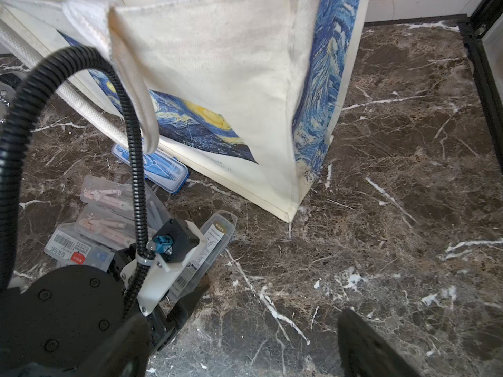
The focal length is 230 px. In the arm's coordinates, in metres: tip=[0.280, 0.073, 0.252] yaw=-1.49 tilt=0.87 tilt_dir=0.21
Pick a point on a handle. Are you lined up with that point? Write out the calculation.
Handle: pixel (142, 104)
Going straight down, the gripper lands at: (271, 303)
Error right in the picture: about -0.068 m
Error up in the picture: about 0.117 m
Picture right, in the arm's axes = (cos(yaw), sin(yaw)) = (cos(-1.49), sin(-1.49)) = (0.081, -0.997)
Picture up, in the arm's axes = (-sin(yaw), cos(yaw)) = (0.997, 0.081)
Move = error right * picture right + error up * picture up = -0.068 * (0.081, -0.997) + 0.117 * (0.997, 0.081) = (0.111, 0.077) m
Goal = tip + move = (0.280, 0.073) + (0.111, 0.077) = (0.391, 0.150) m
Distance to move = sqrt(0.111^2 + 0.077^2) = 0.135 m
Lined up (within 0.02 m)? 0.135 >= 0.02, so no
